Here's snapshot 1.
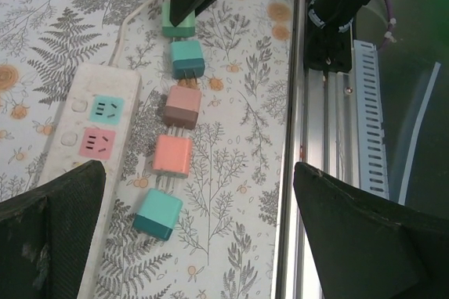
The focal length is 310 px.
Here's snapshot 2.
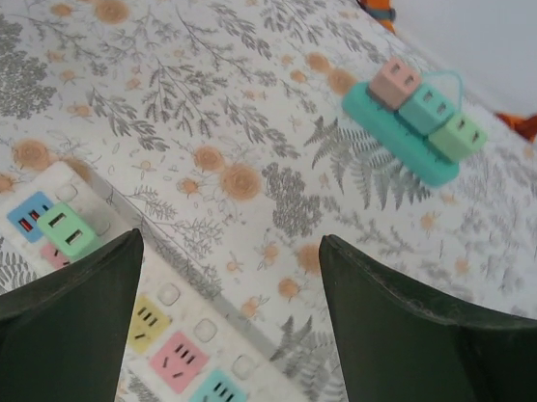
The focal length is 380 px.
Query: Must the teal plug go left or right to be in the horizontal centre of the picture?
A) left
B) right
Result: B
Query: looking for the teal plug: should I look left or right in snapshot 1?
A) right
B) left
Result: B
